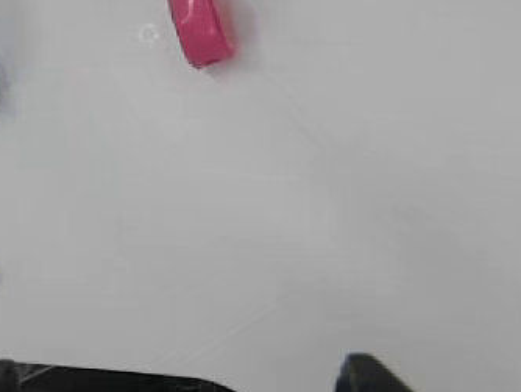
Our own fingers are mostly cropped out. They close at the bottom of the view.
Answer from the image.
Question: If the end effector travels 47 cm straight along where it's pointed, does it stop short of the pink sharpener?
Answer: no

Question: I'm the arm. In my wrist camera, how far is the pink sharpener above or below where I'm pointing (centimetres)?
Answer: up 2.0 cm

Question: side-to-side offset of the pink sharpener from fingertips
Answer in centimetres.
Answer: right 1.6 cm

